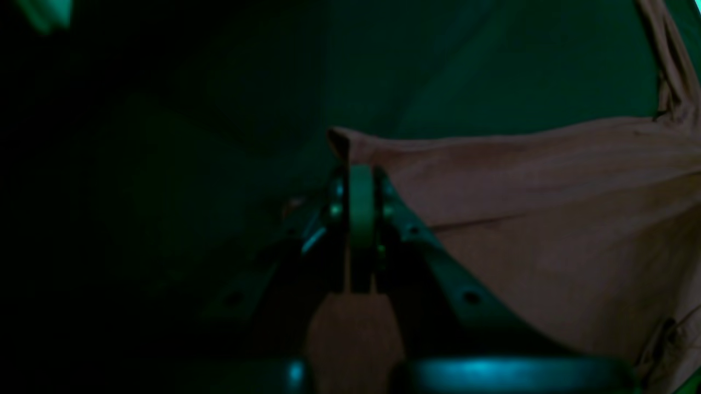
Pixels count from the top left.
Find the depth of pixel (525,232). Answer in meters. ~0.277 m
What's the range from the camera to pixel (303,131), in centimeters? ~23.6 cm
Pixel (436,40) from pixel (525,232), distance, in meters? ~0.196 m
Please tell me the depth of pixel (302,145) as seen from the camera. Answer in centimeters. ~23.6 cm
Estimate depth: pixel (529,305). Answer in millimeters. ~287 mm
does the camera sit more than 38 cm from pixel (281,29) No
